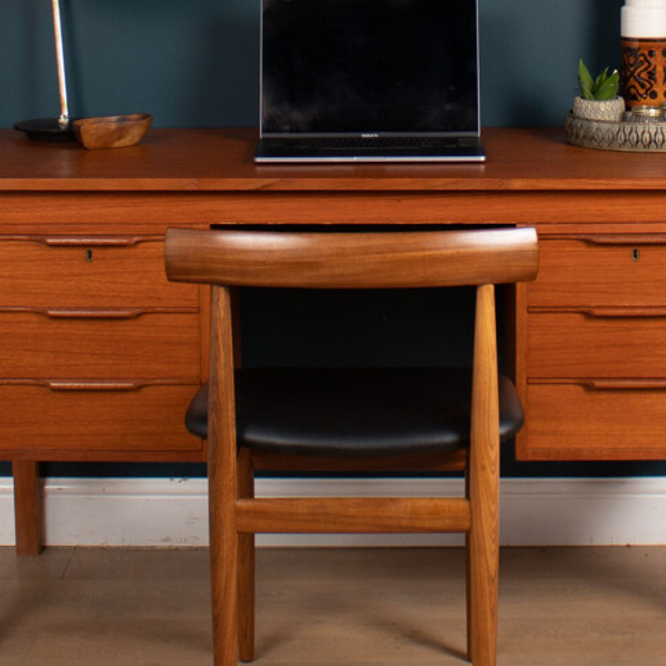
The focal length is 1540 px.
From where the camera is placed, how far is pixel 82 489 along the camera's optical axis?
314cm

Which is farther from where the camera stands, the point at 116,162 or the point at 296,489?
the point at 296,489

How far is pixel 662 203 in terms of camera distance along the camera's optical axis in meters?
2.48

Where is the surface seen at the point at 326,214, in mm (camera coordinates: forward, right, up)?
(2508, -10, 193)

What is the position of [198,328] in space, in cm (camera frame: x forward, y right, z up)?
(257, -22, 1)

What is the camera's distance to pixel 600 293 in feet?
8.31

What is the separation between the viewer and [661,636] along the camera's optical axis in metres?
2.71

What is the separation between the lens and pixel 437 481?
3.15 meters

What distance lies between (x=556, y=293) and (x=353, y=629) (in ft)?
2.34

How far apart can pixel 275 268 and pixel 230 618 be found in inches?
22.4

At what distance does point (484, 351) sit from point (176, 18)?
115 cm

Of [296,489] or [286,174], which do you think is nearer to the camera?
[286,174]

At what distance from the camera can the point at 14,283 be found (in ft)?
8.41

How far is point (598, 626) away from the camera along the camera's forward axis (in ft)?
9.01

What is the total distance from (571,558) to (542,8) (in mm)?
1075

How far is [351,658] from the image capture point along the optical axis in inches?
104

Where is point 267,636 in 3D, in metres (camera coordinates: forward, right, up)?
(2.73, -0.12, -0.53)

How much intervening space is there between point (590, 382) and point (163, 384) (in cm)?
71

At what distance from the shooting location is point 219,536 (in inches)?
88.8

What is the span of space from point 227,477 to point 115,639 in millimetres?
650

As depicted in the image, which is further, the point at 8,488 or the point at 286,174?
the point at 8,488
